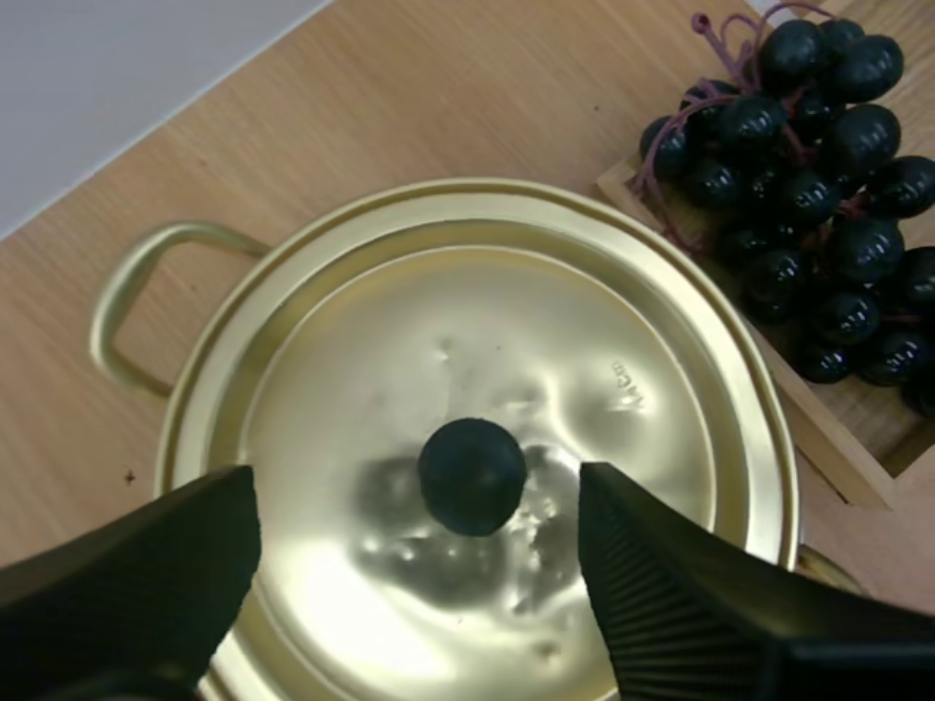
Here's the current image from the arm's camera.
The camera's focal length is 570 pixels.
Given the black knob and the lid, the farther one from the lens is the lid.
